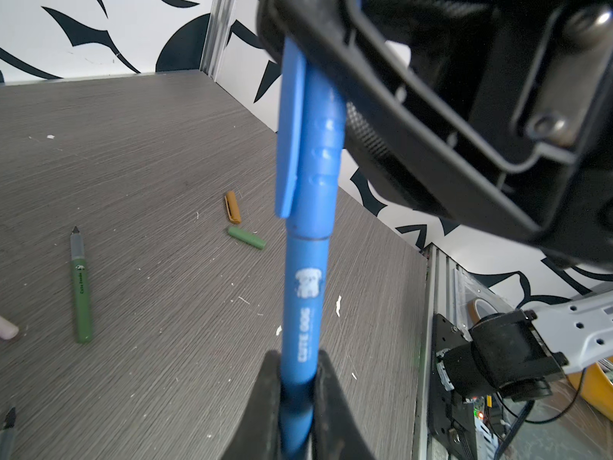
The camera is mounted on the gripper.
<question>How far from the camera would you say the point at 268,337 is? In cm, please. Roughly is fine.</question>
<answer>32 cm.</answer>
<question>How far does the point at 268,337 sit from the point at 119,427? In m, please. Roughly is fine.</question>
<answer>0.16 m.</answer>
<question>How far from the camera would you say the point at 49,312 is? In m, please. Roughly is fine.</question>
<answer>0.22 m.</answer>
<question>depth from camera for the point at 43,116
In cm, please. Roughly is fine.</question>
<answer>34 cm.</answer>
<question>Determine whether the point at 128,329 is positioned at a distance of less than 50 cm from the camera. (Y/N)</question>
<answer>Y.</answer>
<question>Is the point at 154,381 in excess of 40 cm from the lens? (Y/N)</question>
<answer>N.</answer>
